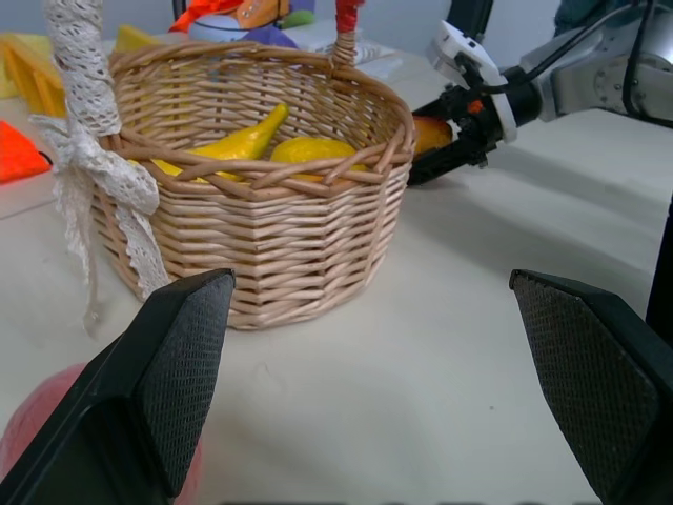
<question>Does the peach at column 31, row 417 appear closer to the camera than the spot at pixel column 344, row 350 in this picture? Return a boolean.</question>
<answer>True</answer>
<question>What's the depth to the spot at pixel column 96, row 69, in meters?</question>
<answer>About 0.16 m</answer>
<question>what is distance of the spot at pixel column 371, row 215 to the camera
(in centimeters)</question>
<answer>About 22 cm</answer>
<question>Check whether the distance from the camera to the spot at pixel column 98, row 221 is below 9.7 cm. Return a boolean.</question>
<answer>False</answer>
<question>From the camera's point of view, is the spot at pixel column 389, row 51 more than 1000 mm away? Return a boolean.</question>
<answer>False</answer>
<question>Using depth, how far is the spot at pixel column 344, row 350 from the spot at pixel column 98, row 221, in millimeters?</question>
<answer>About 143 mm</answer>
